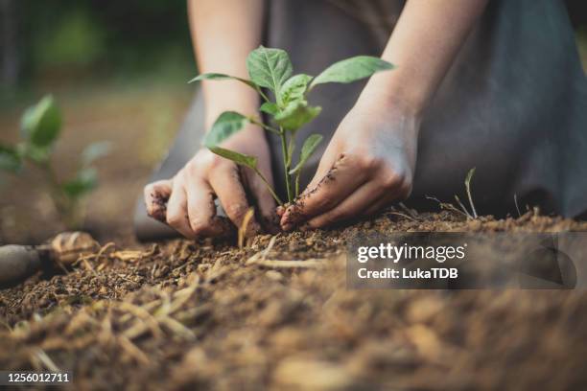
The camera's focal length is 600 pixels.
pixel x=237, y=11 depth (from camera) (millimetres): 744
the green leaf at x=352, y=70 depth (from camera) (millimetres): 464
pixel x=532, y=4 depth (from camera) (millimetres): 704
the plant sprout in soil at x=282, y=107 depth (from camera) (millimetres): 520
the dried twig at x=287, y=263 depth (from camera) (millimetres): 480
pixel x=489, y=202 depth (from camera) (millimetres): 642
